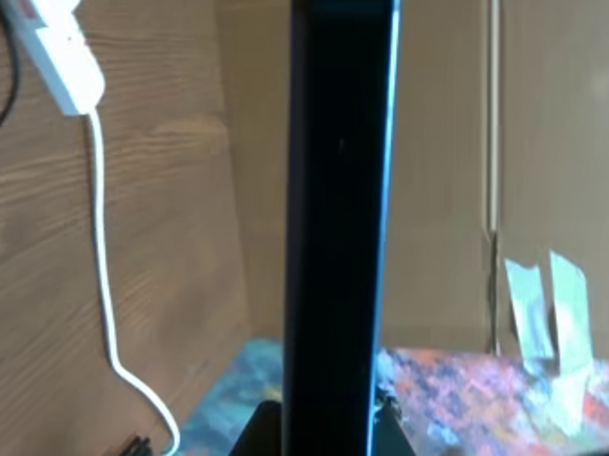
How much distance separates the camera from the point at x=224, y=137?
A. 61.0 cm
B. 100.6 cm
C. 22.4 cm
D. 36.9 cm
B.
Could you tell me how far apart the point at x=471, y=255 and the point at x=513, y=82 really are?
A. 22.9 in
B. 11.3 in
B.
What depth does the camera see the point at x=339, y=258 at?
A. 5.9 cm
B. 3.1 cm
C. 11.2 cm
A.
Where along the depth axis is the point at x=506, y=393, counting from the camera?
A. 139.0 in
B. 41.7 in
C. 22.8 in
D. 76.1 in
B.
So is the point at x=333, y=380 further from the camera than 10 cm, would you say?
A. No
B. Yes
A.
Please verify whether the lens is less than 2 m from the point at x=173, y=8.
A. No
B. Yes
B.
